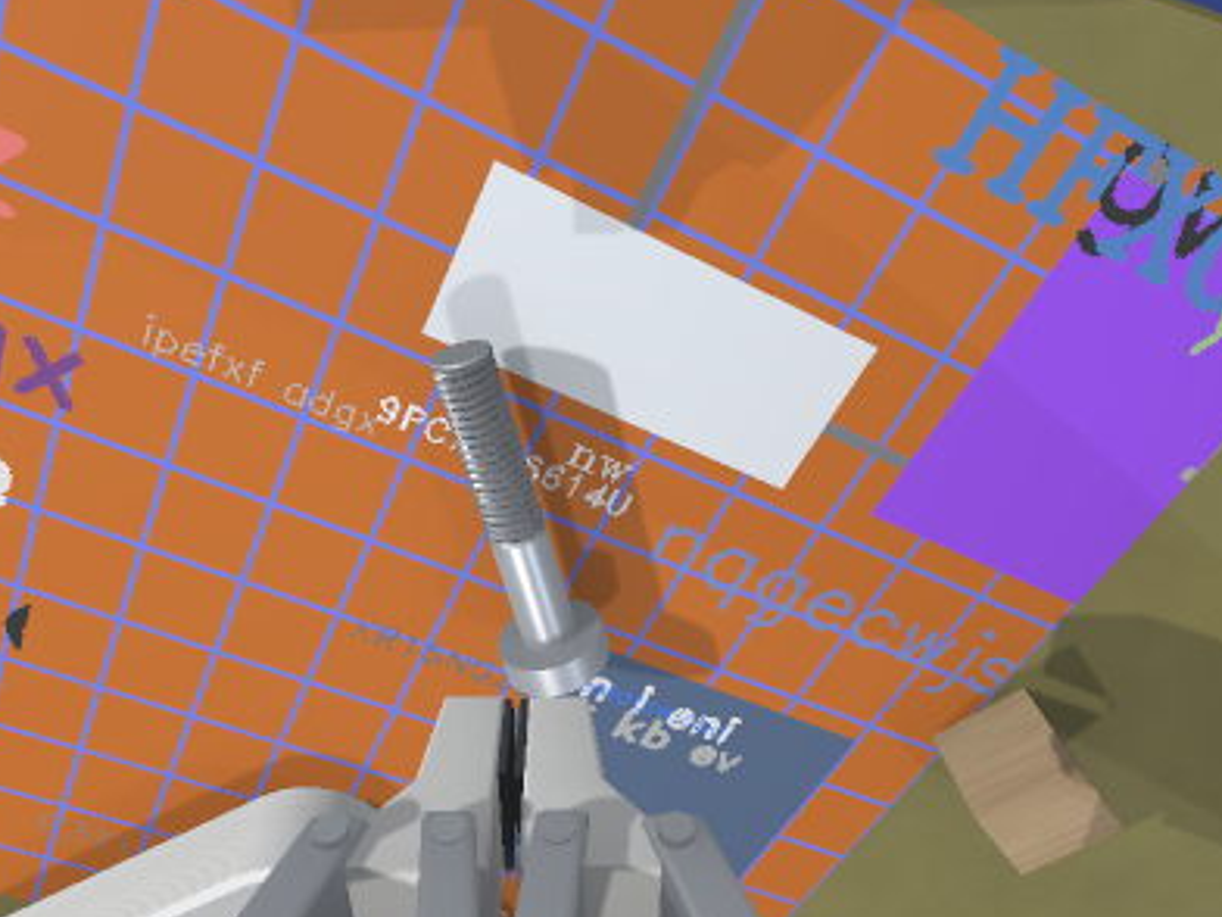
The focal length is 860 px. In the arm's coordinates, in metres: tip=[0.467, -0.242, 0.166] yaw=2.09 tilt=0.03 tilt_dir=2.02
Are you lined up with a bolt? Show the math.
Bolt: pixel (515, 531)
Where the gripper would land: (530, 448)
Gap right in the picture ≈ -0.003 m
Gap up in the picture ≈ -0.012 m
Picture right, in the arm's axes = (cos(yaw), sin(yaw)) = (cos(2.09), sin(2.09)) = (-0.496, 0.868)
Picture up, in the arm's axes = (-sin(yaw), cos(yaw)) = (-0.868, -0.496)
Move = gap right × picture right + gap up × picture up = -0.003 × (-0.496, 0.868) + (-0.012) × (-0.868, -0.496) = (0.012, 0.003) m
Goal = tip + move = (0.467, -0.242) + (0.012, 0.003) = (0.479, -0.239) m
Distance to move = √(0.012² + 0.003²) = 0.012 m
Lined up (within 0.02 m)? 0.012 < 0.02, so yes
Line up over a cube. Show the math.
Cube: pixel (1024, 784)
Where the gripper would land: (530, 448)
Gap right in the picture ≈ 0.144 m
Gap up in the picture ≈ -0.100 m
Picture right, in the arm's axes = (cos(yaw), sin(yaw)) = (cos(2.09), sin(2.09)) = (-0.496, 0.868)
Picture up, in the arm's axes = (-sin(yaw), cos(yaw)) = (-0.868, -0.496)
Move = gap right × picture right + gap up × picture up = 0.144 × (-0.496, 0.868) + (-0.100) × (-0.868, -0.496) = (0.015, 0.175) m
Goal = tip + move = (0.467, -0.242) + (0.015, 0.175) = (0.482, -0.067) m
Distance to move = √(0.015² + 0.175²) = 0.176 m
Lined up before the move (within 0.02 m)? 0.176 ≥ 0.02, so no
